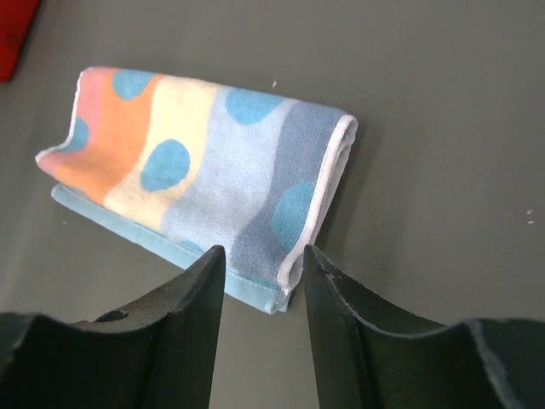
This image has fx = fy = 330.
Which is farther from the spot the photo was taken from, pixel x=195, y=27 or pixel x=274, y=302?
pixel x=195, y=27
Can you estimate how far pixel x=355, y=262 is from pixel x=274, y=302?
approx. 5.6 cm
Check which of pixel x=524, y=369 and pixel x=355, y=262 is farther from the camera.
pixel x=355, y=262
